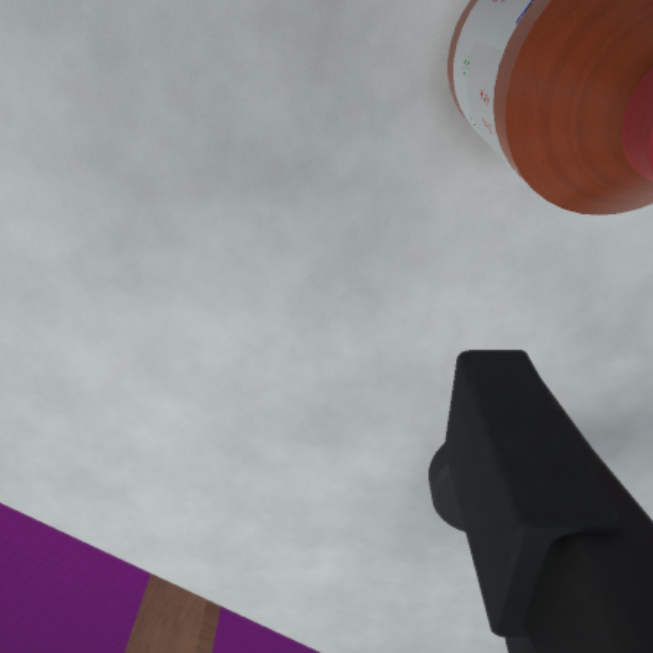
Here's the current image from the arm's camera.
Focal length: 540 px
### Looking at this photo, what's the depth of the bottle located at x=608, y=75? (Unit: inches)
4.9 inches

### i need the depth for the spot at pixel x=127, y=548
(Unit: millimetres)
404 millimetres

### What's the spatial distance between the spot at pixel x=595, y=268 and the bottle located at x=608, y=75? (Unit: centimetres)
17.1 centimetres

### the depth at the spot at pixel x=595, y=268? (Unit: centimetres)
27.7 centimetres

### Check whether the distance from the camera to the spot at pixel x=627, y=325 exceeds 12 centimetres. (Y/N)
Y

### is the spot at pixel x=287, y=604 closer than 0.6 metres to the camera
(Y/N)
Y

